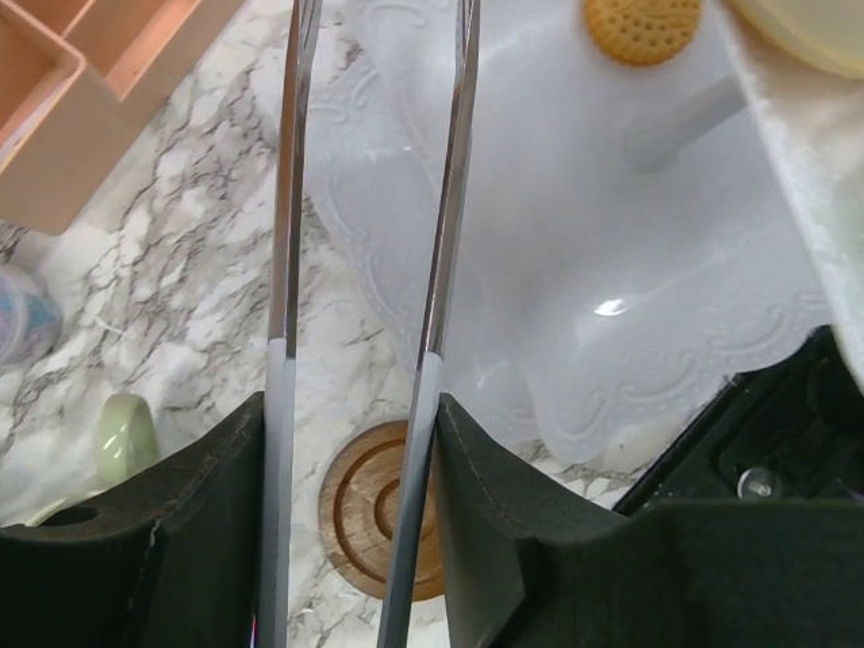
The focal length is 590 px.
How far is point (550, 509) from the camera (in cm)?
7.7
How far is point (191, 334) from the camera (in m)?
0.346
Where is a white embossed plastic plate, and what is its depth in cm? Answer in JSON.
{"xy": [636, 283], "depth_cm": 23.2}
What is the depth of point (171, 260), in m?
0.344
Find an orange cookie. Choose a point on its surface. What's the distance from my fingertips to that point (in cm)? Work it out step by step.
Where the fingertips would meet: at (352, 404), depth ≈ 14.9 cm
Orange cookie: at (640, 29), depth ≈ 22.5 cm
Forward = object depth − fingertip depth = 22.5 − 14.9 = 7.6 cm
Right of the fingertips ≈ 10.8 cm
Down from the fingertips ≈ -13.6 cm
Total distance = √(forward² + right² + down²) = √(7.6² + 10.8² + (-13.6)²) = 19.0 cm
